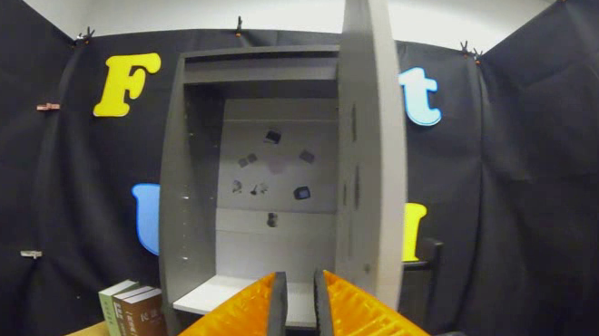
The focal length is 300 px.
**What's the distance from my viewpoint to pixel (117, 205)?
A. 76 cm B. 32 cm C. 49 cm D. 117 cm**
A. 76 cm

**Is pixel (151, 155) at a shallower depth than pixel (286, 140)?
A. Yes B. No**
B. No

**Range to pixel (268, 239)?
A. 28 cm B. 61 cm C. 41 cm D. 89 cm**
B. 61 cm

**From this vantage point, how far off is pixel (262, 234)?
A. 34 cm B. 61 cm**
B. 61 cm

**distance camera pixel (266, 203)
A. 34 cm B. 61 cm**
B. 61 cm

